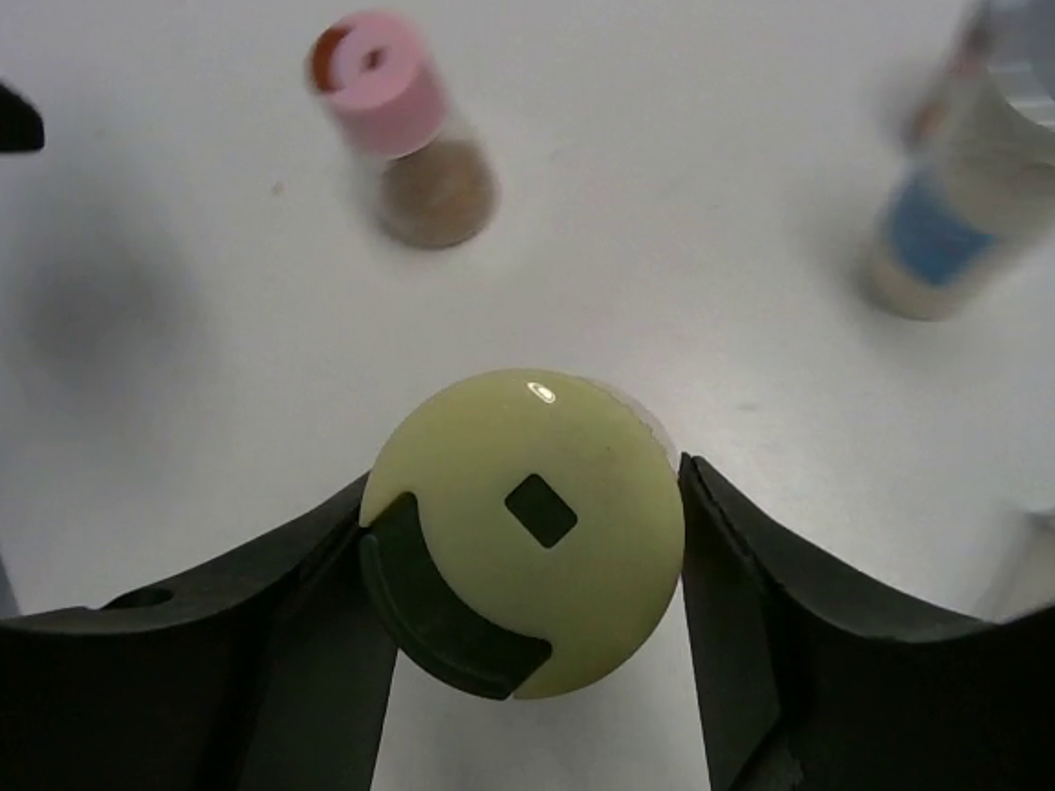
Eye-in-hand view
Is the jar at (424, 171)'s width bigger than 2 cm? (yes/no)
yes
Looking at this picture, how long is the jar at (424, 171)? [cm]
The actual length of the jar at (424, 171) is close to 11.2 cm.
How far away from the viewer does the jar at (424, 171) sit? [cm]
Looking through the camera, the jar at (424, 171) is about 31.3 cm away.
